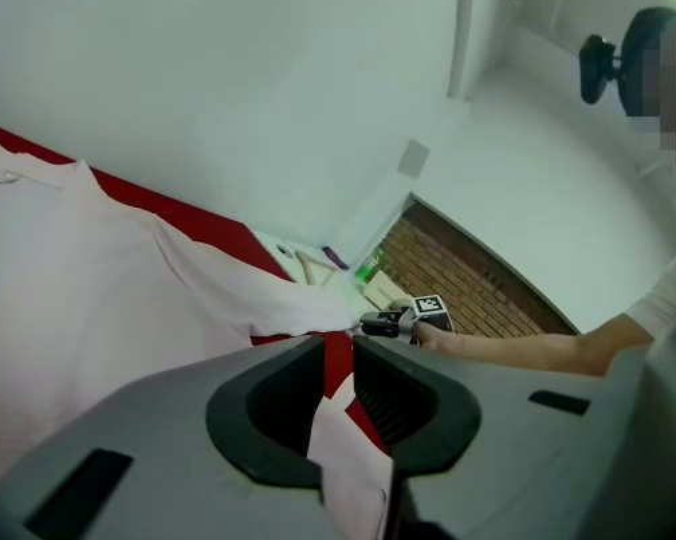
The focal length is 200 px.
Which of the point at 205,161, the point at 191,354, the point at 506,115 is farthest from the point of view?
the point at 506,115

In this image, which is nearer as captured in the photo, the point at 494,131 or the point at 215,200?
the point at 215,200

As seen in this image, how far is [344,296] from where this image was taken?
670 mm

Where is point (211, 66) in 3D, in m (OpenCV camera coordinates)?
(-0.228, -0.347, 0.211)

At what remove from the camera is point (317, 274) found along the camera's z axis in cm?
67.3

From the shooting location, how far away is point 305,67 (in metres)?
0.329

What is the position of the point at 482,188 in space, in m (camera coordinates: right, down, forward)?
(0.939, -0.501, 1.073)

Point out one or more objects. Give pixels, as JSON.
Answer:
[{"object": "pink cloth", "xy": [354, 464]}]

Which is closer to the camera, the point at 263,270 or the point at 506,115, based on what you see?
the point at 263,270

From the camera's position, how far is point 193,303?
196 millimetres

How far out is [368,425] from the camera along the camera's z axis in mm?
255

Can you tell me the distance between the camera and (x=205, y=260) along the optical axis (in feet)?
0.908

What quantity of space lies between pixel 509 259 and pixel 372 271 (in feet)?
2.873

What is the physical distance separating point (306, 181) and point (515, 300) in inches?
58.86

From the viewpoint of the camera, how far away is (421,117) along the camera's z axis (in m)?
0.924

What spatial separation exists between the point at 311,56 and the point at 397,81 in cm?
45.4

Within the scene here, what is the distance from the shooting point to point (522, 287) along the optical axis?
3.634ft

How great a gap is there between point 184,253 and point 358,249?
1.053m
